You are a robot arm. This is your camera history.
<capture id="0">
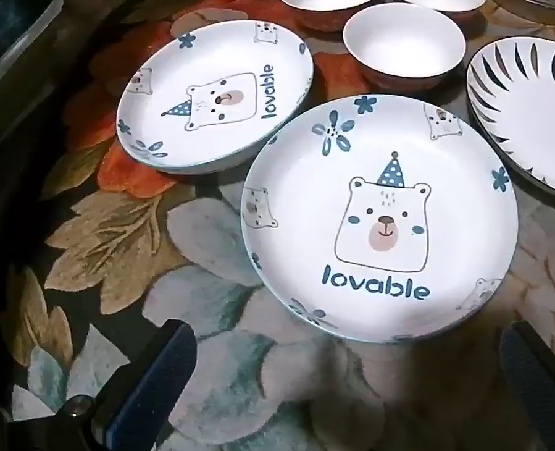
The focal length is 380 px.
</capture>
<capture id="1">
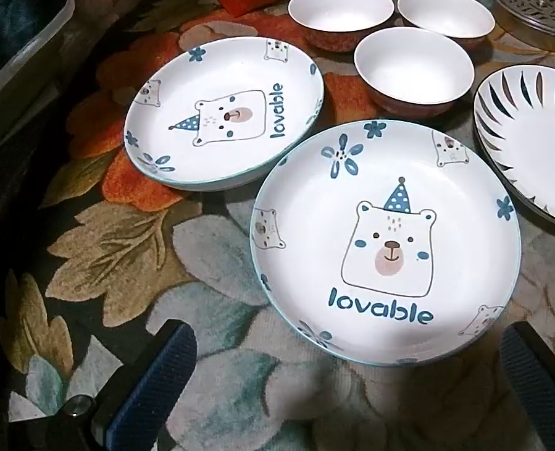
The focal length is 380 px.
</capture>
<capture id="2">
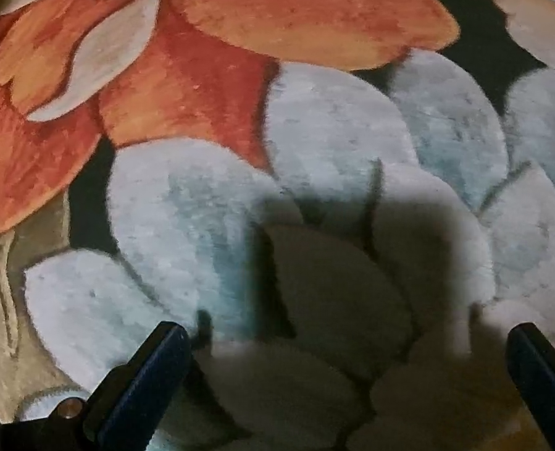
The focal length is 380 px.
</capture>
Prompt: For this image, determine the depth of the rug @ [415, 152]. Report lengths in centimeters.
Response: 16.0cm.

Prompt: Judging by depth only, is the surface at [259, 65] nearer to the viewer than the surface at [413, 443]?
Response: No.

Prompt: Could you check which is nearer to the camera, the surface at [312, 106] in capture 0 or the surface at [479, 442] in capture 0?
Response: The surface at [479, 442] in capture 0.

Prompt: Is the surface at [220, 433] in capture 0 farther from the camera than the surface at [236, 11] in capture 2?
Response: Yes.

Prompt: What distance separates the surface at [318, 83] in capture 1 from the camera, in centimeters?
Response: 31.5cm.

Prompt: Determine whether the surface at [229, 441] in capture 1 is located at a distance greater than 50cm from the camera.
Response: No.

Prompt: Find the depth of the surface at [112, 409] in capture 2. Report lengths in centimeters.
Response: 7.5cm.

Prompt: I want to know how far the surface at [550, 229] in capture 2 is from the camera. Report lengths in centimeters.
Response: 15.5cm.

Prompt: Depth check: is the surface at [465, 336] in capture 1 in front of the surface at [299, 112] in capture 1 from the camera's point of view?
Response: Yes.

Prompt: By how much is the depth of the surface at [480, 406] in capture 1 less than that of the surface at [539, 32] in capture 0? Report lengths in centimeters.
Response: 12.5cm.

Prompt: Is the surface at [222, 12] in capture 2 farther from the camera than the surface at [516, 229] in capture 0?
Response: No.

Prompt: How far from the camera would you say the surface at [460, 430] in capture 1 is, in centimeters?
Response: 20.3cm.

